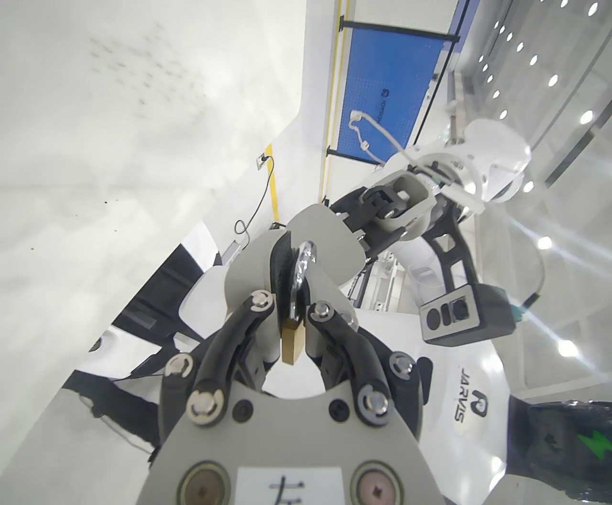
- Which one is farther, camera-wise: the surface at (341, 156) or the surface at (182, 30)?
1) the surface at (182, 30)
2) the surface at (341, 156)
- 2
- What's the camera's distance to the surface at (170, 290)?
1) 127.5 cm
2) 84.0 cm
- 2
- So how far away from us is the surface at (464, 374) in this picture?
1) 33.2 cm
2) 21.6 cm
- 1
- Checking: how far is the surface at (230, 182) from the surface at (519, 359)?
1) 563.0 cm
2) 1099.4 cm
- 1
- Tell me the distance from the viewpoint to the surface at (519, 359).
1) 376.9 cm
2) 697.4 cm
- 1
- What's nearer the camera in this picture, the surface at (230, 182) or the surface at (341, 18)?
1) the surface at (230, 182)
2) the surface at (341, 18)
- 1
